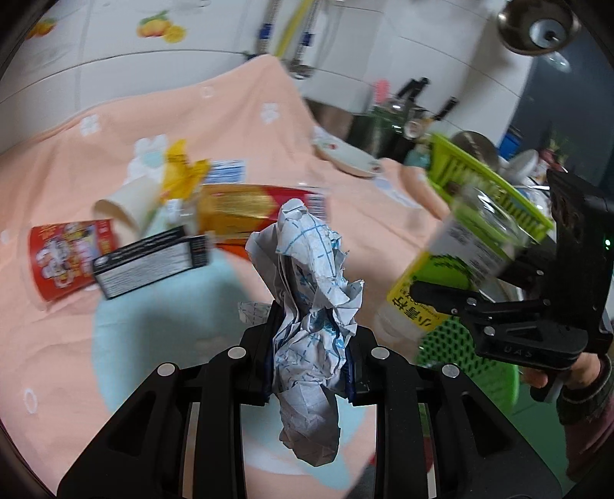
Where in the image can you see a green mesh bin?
(457,346)

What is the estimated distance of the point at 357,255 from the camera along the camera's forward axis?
0.318 m

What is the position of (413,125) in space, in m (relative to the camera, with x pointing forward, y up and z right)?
(0.586, 0.366, 0.311)

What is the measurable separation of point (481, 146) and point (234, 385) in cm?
71.0

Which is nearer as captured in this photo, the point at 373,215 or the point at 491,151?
the point at 373,215

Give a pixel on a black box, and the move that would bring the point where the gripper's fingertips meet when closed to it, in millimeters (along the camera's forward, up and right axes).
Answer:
(154, 261), offset (60, 22, -147)

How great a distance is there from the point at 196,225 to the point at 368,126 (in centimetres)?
62.9

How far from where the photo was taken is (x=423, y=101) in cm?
64.8

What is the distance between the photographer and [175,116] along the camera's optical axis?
12.78 inches

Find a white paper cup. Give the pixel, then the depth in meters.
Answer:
[127, 204], 0.197 meters

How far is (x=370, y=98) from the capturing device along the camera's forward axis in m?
0.647

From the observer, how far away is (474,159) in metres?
0.416

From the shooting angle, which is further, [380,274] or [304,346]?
[380,274]

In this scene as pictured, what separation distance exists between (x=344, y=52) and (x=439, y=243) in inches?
26.62

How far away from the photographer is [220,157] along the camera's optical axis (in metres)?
0.401

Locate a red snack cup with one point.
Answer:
(65, 261)

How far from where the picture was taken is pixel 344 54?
0.516 m

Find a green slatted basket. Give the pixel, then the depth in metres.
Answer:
(484,184), 0.438 metres

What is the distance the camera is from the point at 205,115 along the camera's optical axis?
1.193 ft

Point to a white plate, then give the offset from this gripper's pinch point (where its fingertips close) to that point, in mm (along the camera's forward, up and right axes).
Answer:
[349, 156], offset (471, 285, 111)

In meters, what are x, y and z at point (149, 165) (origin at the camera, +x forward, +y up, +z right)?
(0.320, 0.142, -0.273)

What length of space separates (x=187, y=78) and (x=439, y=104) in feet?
2.539

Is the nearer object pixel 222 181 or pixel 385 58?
pixel 222 181
